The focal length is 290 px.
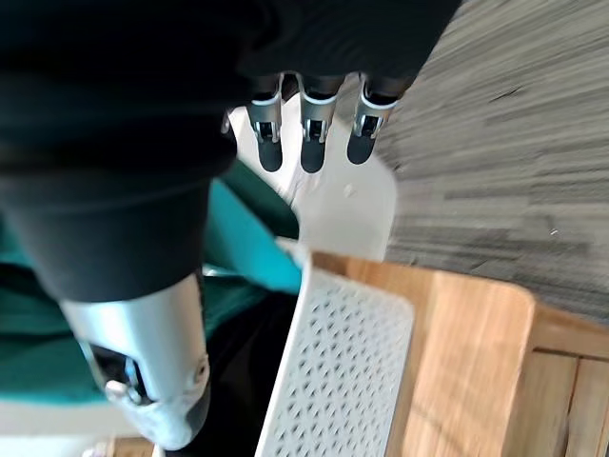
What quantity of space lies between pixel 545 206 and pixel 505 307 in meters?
0.66

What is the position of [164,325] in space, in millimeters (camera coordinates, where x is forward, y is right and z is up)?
(71, -33, -21)

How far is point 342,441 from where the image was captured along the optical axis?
0.867 feet

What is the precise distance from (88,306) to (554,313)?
0.35 metres

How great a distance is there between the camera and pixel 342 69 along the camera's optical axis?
66 millimetres

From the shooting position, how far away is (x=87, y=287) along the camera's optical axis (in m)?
0.06

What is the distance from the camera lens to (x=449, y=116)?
102.4 centimetres

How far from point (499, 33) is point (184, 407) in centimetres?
133.4

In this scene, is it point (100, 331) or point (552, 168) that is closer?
point (100, 331)

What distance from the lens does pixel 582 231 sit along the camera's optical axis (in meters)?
0.63

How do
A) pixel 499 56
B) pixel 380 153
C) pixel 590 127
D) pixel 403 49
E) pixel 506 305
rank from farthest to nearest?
1. pixel 380 153
2. pixel 499 56
3. pixel 590 127
4. pixel 506 305
5. pixel 403 49

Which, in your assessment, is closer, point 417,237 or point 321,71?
point 321,71

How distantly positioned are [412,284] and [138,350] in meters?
0.32

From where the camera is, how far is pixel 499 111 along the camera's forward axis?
875 millimetres

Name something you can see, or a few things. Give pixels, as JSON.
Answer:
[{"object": "teal cloth", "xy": [243, 237]}]

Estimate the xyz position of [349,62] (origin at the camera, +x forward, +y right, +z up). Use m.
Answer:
(0.064, 0.012, 0.039)

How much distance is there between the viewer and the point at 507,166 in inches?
31.91

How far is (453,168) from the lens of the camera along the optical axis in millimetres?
952
